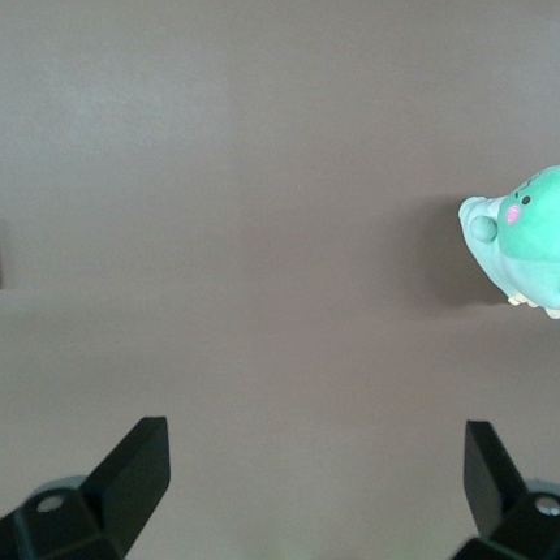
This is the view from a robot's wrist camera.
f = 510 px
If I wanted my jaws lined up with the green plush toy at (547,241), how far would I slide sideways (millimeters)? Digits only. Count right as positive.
171
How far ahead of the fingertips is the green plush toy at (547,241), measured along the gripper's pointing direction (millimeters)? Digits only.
253
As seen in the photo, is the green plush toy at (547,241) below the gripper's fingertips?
no
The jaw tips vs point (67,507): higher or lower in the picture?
higher
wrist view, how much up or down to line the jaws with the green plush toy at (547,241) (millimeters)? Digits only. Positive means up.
37
